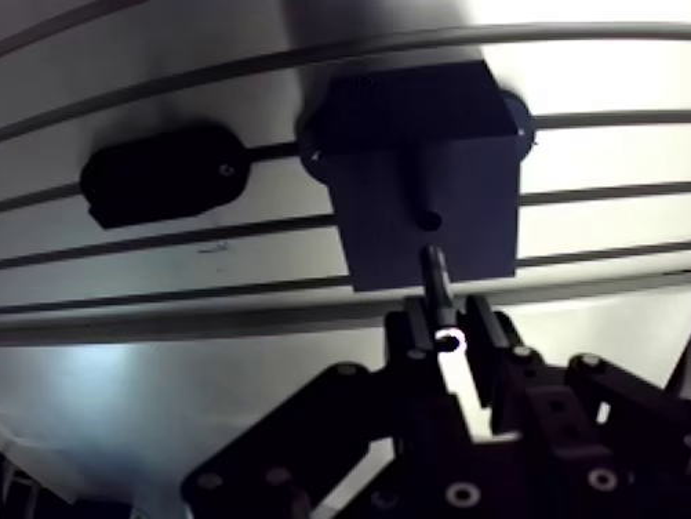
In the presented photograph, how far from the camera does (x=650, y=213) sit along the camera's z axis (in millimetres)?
286

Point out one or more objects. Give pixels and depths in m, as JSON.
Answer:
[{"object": "dark blue block", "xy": [391, 151], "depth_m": 0.189}]

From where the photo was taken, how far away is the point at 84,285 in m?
0.353

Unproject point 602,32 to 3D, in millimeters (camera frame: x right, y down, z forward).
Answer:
(124, -111, 218)

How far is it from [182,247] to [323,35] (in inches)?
6.47

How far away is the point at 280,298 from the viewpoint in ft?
1.162

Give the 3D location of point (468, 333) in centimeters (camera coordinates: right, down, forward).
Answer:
(3.9, 2.4, 16.5)

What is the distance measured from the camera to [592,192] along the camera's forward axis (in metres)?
0.285

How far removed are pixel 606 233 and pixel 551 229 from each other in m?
0.038

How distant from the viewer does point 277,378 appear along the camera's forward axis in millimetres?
401

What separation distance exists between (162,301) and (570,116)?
0.292m

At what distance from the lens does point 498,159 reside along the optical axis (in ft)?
0.620

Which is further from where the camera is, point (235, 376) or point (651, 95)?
point (235, 376)

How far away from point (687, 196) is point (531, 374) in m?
0.234

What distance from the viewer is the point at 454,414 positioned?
0.104 meters

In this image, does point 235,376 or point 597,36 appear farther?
point 235,376

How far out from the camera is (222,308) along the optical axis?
0.364m

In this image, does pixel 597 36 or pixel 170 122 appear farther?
pixel 170 122
